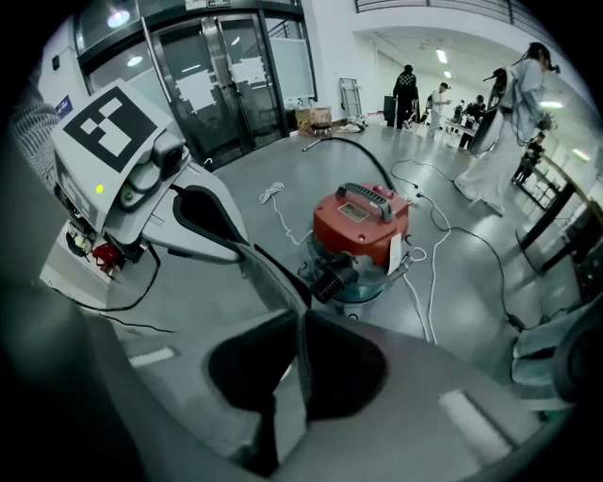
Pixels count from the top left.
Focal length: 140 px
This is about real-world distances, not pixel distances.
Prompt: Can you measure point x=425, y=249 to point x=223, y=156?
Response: 2.7 m

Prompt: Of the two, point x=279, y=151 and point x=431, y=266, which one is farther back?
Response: point x=279, y=151

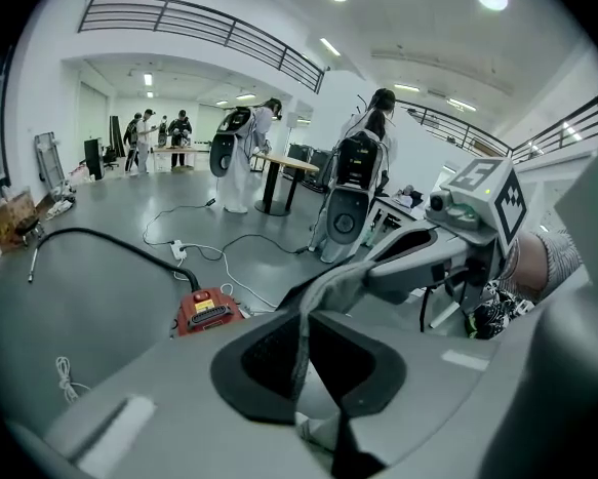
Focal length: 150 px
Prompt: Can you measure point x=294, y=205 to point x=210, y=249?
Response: 1.7 m

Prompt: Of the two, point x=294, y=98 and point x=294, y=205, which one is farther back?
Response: point x=294, y=98

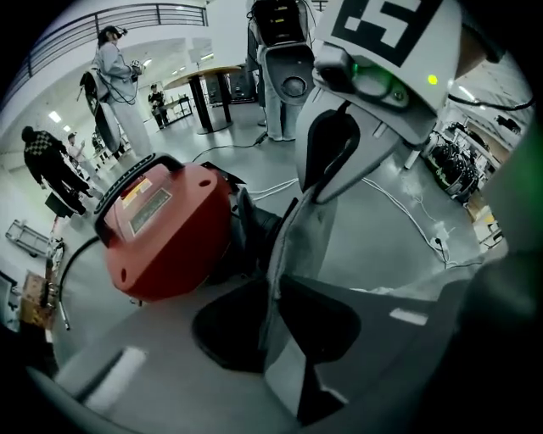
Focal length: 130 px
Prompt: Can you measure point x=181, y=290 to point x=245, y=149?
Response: 1.1 m

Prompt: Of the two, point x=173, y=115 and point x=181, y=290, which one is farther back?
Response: point x=173, y=115

